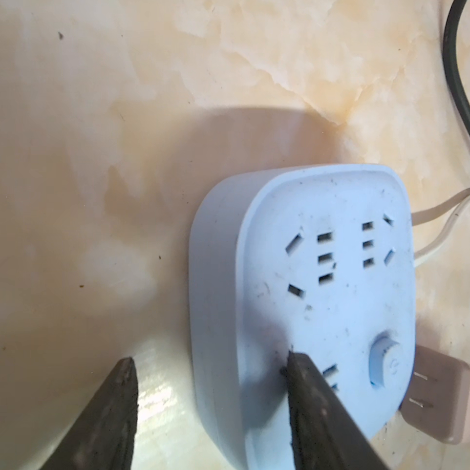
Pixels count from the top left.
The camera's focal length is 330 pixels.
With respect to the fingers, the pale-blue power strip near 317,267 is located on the right.
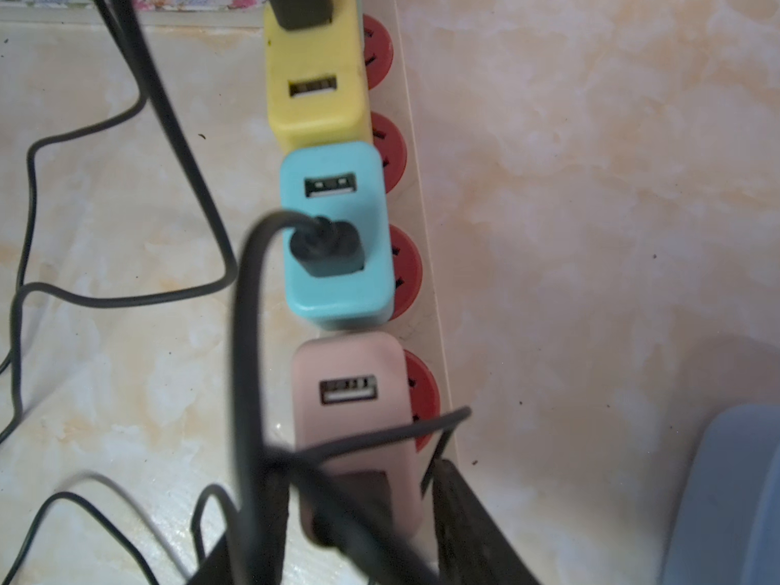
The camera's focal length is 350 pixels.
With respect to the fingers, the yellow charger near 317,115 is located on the left.
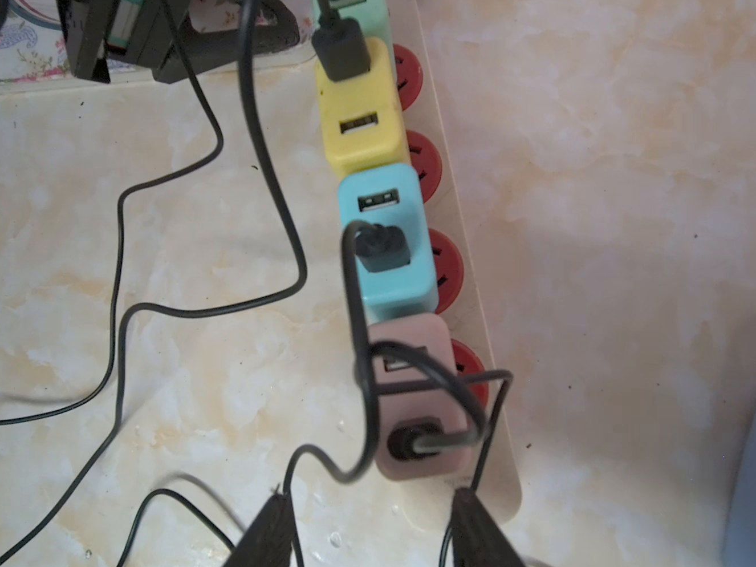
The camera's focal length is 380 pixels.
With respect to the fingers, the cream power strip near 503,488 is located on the right.
